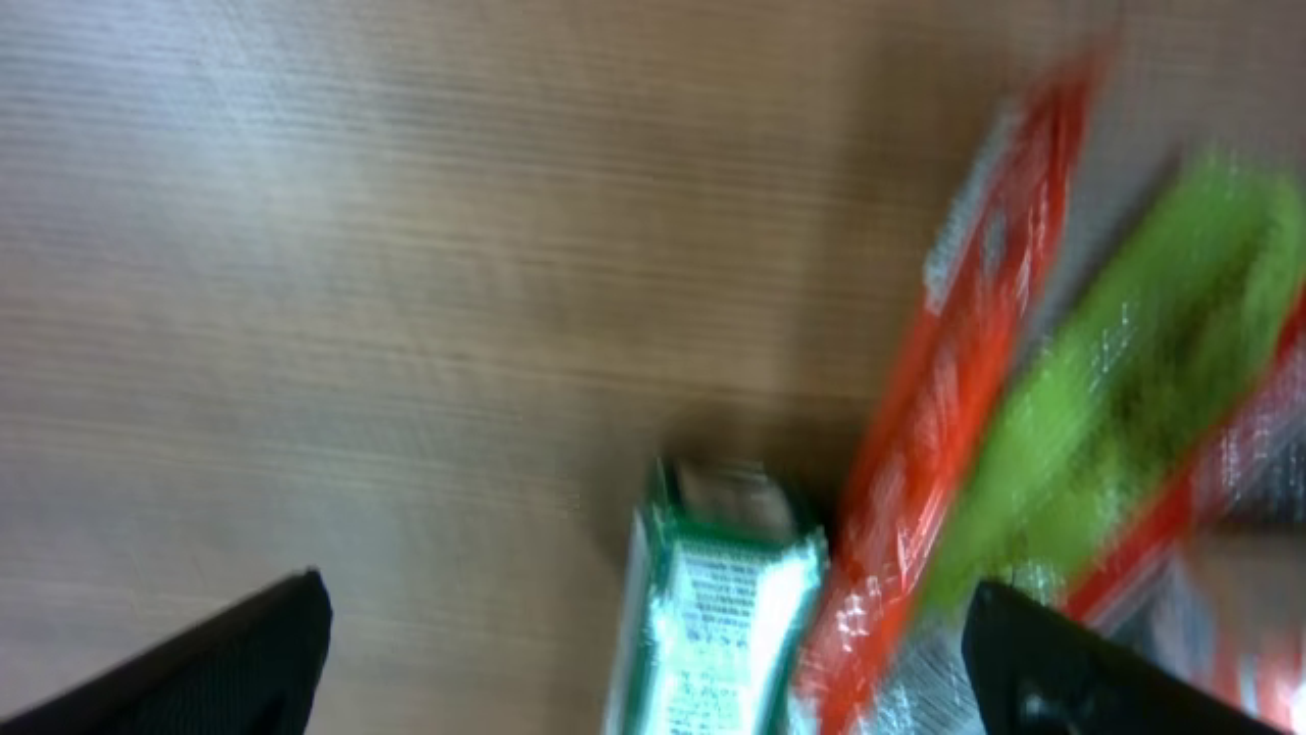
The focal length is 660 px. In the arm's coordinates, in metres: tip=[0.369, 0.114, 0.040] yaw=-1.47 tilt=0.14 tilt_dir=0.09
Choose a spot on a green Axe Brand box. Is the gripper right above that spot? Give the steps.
Green Axe Brand box: at (727, 540)
Spot straight below the gripper: (646, 497)
Error right in the image ≈ 0.015 m
Error up in the image ≈ -0.004 m
Image right, in the arm's axes = (cos(yaw), sin(yaw)) = (cos(-1.47), sin(-1.47)) = (0.101, -0.995)
Image up, in the arm's axes = (-sin(yaw), cos(yaw)) = (0.995, 0.101)
Move = error right · image right + error up · image up = 0.015 · (0.101, -0.995) + (-0.004) · (0.995, 0.101) = (-0.002, -0.015) m
Target = tip + move = (0.369, 0.114) + (-0.002, -0.015) = (0.367, 0.099) m
Length of the move = √((-0.002)² + (-0.015)²) = 0.015 m
Lined up (within 0.02 m)? 0.015 < 0.02, so yes
